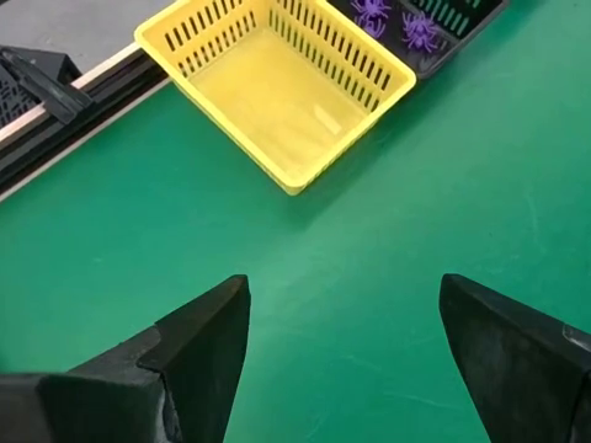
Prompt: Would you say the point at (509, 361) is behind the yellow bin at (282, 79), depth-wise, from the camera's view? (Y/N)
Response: N

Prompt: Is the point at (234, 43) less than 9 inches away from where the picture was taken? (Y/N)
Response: N

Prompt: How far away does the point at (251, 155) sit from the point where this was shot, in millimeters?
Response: Its depth is about 238 millimeters.

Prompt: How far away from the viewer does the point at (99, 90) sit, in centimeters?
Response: About 29.0 centimeters.

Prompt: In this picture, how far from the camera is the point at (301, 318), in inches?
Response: Looks like 10.1 inches.

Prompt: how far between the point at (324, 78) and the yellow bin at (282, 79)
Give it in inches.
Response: Close to 1.3 inches.

